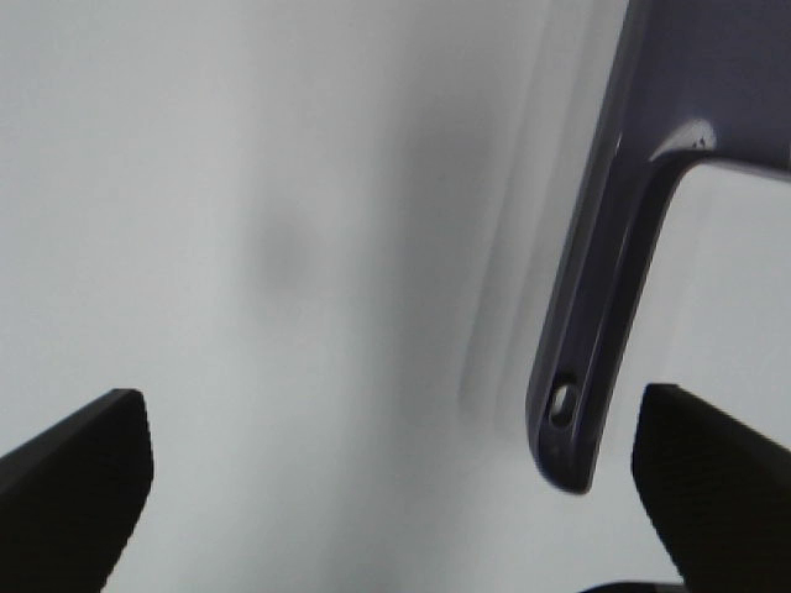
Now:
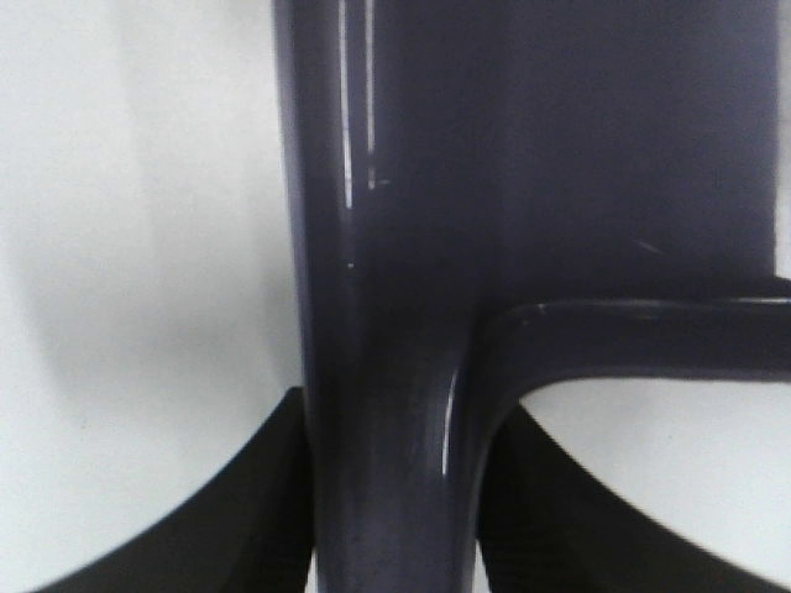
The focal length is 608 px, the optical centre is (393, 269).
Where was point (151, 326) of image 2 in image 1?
[500, 115]
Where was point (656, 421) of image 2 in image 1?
[711, 208]
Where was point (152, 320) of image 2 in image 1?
[502, 112]
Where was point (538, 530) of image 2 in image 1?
on the gripper
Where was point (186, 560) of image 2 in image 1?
on the gripper
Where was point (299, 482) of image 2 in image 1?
on the gripper
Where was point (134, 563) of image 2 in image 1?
on the gripper
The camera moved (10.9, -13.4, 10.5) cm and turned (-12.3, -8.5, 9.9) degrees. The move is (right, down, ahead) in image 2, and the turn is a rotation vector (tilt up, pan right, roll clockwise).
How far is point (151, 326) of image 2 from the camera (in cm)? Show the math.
Match in image 1: (500, 115)
Lens distortion: small
Corrected for the turn = (500, 115) rotated by (12.3, 8.5, -9.9) degrees = (566, -70)
Shift in x = 566 − 151 = 415 px
Pixels from centre = 566 − 393 = 173 px
Depth = (focal length × move right − pixels from centre × move ahead) ÷ shift = (608 × 10.9 − 173 × 10.5) ÷ 415 = (6627.2 − 1816.5) ÷ 415 = 4810.7 ÷ 415 = 11.6 cm
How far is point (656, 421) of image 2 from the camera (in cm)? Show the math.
Match in image 1: (711, 208)
Lens distortion: small
Corrected for the turn = (711, 208) rotated by (12.3, 8.5, -9.9) degrees = (830, -14)
Shift in y = -14 − 421 = -435 px
Pixels from centre = -14 − 269 = -283 px
Depth = (focal length × move down − pixels from centre × move ahead) ÷ shift = (608 × (-13.4) − (-283) × 10.5) ÷ (-435) = (-8147.2 − (-2971.5)) ÷ (-435) = -5175.7 ÷ (-435) = 11.9 cm
